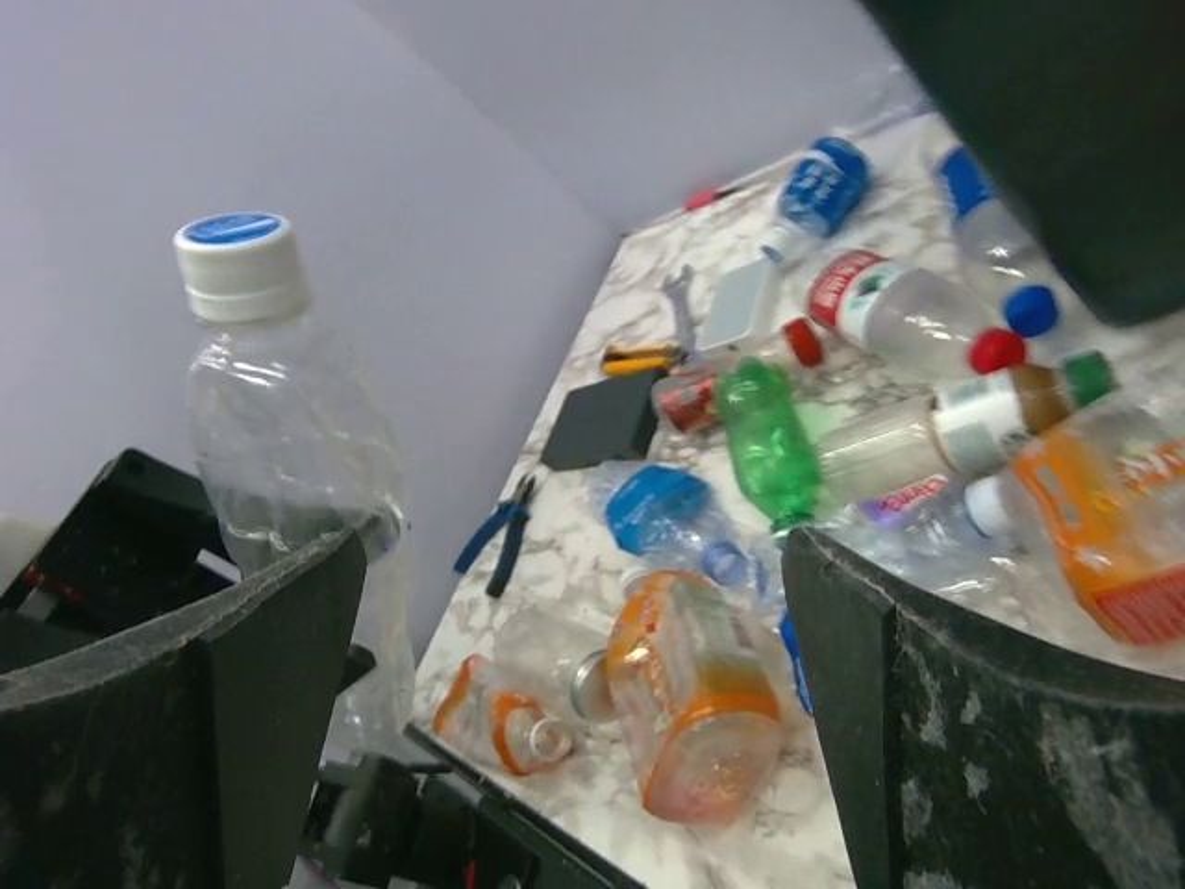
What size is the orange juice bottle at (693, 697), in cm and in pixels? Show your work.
Physical size: about 16.0 cm
Edges: (658, 573), (729, 820)
Size in the image = sqrt((729 - 658)^2 + (820 - 573)^2) = 257 px
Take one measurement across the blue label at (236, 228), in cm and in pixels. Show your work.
Physical size: about 2.4 cm
Edges: (185, 233), (281, 224)
Size in the image = sqrt((281 - 185)^2 + (233 - 224)^2) = 96 px
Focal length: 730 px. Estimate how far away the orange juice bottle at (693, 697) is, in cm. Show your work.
Depth = focal length * physical size / size in the image = 730 * 16.0 / 257 = 45.4 cm
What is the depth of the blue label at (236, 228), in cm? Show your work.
Depth = focal length * physical size / size in the image = 730 * 2.4 / 96 = 18.2 cm
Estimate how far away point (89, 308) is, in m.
0.713
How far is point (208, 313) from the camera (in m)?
0.194
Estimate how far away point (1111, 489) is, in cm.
32.5
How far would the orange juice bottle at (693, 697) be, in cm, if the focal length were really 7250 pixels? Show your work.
Depth = focal length * physical size / size in the image = 7250 * 16.0 / 257 = 451.4 cm
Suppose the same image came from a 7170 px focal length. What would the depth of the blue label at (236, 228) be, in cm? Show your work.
Depth = focal length * physical size / size in the image = 7170 * 2.4 / 96 = 179.2 cm
